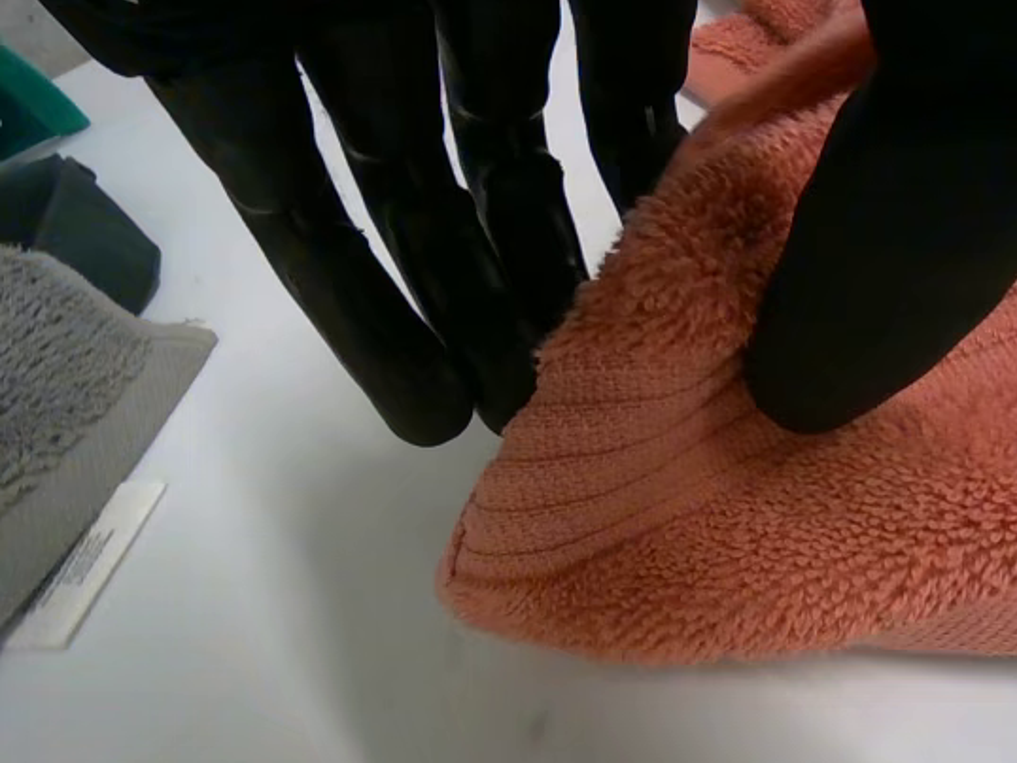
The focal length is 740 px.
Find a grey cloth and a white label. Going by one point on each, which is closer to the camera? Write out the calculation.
Grey cloth: at (95, 376), depth ≈ 19.8 cm
White label: at (51, 622), depth ≈ 16.4 cm
Comparison: 16.4 < 19.8
Closer to the camera: white label
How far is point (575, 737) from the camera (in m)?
0.117
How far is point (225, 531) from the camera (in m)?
0.170
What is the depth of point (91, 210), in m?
0.245
